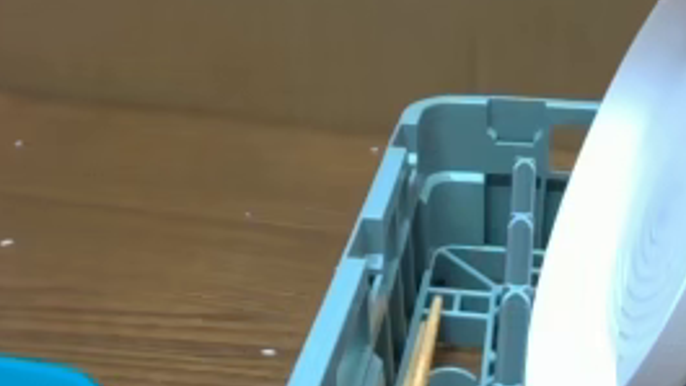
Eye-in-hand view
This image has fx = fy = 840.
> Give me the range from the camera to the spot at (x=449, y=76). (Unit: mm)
Roughly 625 millimeters
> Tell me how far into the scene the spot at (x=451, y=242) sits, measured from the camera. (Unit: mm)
Roughly 453 millimeters
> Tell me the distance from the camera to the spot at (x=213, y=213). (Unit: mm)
Roughly 557 millimeters
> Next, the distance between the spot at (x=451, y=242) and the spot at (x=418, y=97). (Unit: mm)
Roughly 213 millimeters
